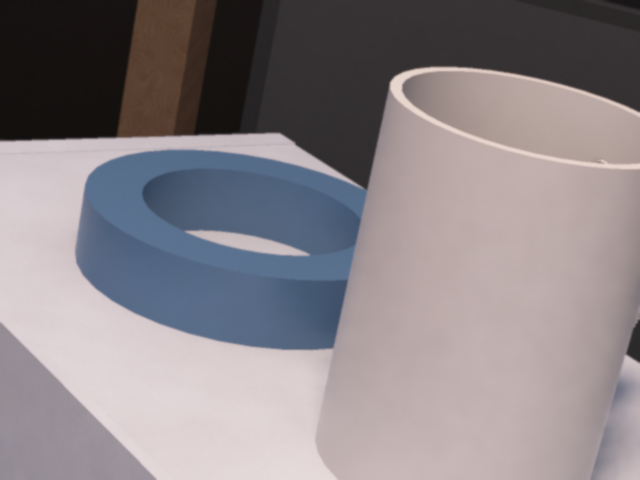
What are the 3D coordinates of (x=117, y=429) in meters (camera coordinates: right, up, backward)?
(-0.055, -0.051, -0.446)

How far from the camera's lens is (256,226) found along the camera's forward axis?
598mm

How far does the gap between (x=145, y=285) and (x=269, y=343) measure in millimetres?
43

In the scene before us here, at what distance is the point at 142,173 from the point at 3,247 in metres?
0.06

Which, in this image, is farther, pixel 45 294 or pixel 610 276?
pixel 45 294

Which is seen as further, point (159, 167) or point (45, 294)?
point (159, 167)

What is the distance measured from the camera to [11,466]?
494 mm

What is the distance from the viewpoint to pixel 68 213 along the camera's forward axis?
23.07 inches

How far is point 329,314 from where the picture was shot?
1.691 ft

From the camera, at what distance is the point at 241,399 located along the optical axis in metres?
0.48

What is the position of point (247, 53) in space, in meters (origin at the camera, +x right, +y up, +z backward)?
(-0.150, 0.387, -3.425)

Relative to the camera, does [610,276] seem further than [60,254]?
No

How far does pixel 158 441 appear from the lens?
44.4 cm

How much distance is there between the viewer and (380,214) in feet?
1.39

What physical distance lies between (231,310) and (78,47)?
9.883ft

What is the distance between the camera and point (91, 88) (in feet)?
11.41

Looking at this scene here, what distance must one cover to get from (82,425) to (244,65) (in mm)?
3008

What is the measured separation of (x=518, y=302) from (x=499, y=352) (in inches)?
0.56

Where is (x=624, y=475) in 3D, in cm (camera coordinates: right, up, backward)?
(8.8, -6.8, -47.9)

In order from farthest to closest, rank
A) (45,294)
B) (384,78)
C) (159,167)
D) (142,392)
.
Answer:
(384,78) > (159,167) > (45,294) > (142,392)

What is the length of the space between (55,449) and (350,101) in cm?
41.4

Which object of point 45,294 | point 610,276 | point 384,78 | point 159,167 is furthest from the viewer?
point 384,78

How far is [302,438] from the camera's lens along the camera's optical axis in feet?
1.51
